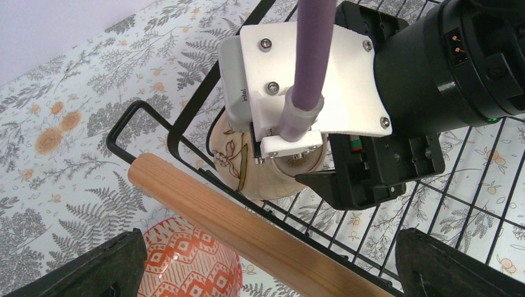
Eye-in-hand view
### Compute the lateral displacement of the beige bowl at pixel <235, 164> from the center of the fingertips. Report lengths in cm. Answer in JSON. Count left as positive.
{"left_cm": 2.8}

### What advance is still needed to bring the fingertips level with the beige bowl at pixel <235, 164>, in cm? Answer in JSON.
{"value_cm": 13.6}

